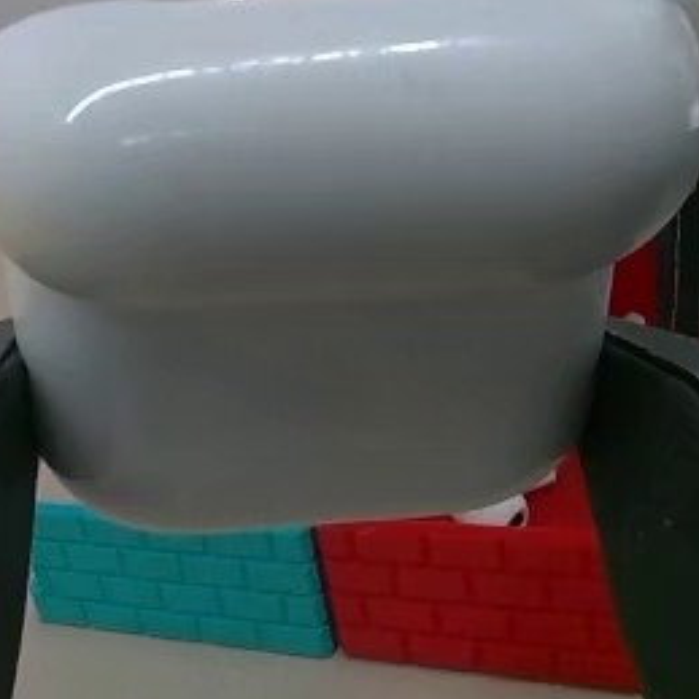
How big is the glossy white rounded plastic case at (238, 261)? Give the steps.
Actual size ≈ 4.7 cm
Edges: (10, 273), (646, 240)
Size in the image = √((646 - 10)² + (273 - 240)²) = 637 px
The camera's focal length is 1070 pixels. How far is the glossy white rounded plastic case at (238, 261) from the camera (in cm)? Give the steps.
Depth = focal length × actual size / size in the image = 1070 × 4.7 / 637 = 7.9 cm
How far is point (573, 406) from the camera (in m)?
0.090
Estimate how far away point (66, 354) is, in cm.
8.6
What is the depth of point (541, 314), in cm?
8.3
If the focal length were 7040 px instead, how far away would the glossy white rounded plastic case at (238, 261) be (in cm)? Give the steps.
Depth = focal length × actual size / size in the image = 7040 × 4.7 / 637 = 51.9 cm
